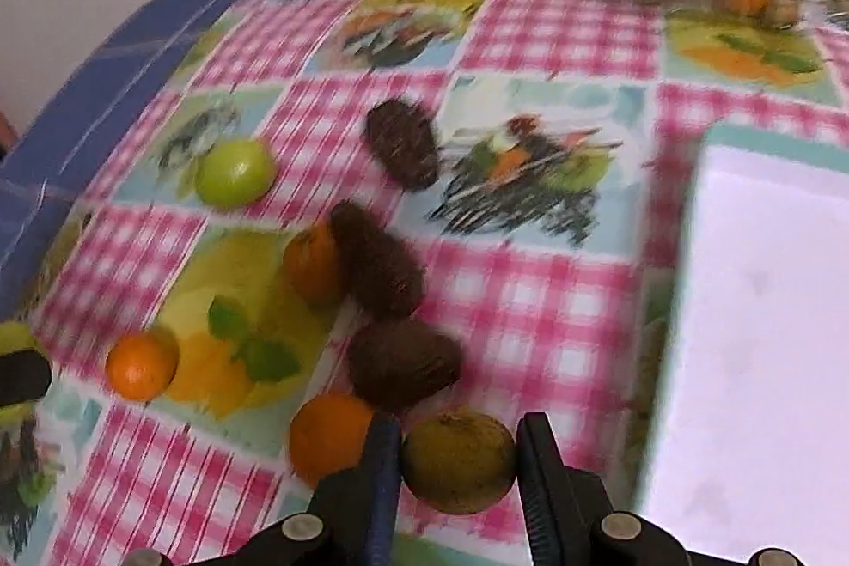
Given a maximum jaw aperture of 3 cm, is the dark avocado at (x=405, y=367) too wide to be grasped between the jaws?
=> Yes.
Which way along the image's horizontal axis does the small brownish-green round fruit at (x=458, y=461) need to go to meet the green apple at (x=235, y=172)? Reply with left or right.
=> Left.
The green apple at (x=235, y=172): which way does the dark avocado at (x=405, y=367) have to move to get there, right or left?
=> Left.
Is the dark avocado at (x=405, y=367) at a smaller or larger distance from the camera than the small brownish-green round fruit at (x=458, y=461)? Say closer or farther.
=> Farther.
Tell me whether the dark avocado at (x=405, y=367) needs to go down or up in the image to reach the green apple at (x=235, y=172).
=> Up.
